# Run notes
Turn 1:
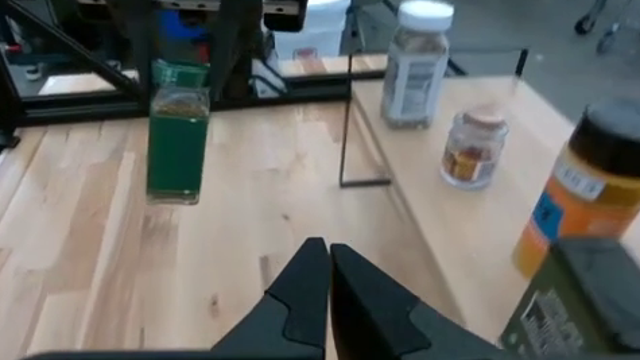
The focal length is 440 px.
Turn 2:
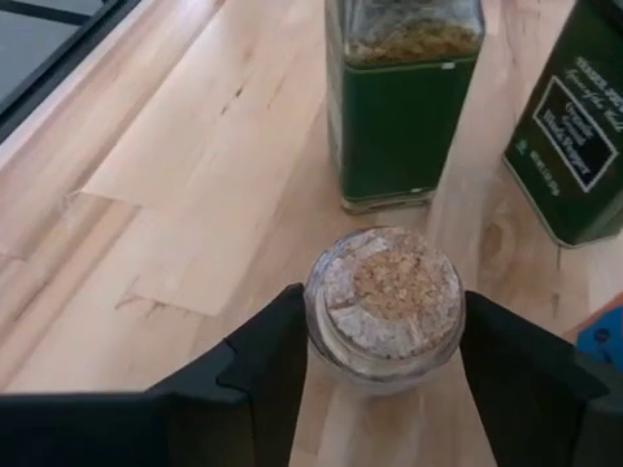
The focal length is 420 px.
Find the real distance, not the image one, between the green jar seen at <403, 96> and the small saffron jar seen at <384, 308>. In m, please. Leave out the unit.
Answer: 0.071
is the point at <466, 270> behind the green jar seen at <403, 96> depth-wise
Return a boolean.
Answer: True
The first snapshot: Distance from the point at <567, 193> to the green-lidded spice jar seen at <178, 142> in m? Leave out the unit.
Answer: 0.252
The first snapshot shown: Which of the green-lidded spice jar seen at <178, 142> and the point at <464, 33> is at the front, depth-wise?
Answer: green-lidded spice jar seen at <178, 142>
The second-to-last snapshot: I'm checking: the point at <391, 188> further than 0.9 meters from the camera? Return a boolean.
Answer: False
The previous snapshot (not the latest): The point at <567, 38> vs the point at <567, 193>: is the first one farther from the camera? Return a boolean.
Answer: True
